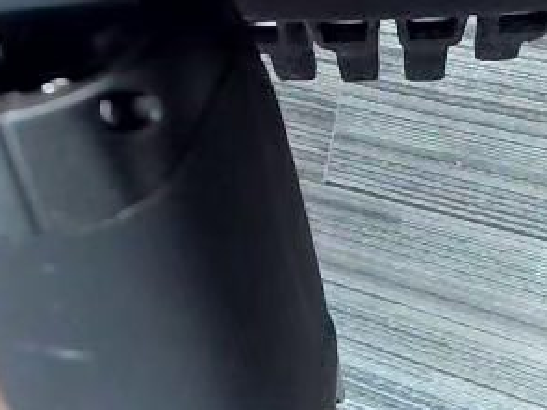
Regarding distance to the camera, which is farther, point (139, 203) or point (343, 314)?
point (343, 314)

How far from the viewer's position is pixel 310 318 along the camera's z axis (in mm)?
72

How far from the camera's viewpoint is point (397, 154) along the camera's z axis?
608 millimetres

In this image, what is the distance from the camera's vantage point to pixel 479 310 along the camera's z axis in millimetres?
600

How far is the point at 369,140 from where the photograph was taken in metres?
0.618

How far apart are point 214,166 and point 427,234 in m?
0.583

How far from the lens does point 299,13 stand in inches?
2.88

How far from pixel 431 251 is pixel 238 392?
57.8 cm

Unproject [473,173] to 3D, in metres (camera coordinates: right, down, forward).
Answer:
(0.214, -0.033, 0.574)

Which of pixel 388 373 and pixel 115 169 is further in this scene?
pixel 388 373

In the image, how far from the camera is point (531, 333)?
0.579 metres

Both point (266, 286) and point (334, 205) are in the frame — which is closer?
point (266, 286)

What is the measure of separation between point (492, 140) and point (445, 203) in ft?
0.280

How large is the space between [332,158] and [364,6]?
1.887 ft

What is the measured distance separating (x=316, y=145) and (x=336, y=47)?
21.23 inches

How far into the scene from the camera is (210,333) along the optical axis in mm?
59

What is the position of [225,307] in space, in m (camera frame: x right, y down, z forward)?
(-0.005, 0.010, 0.059)

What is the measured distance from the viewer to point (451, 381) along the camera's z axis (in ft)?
2.065

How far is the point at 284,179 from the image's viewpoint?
2.68 inches

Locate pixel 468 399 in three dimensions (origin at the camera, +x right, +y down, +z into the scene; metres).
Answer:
(0.221, 0.221, 0.625)
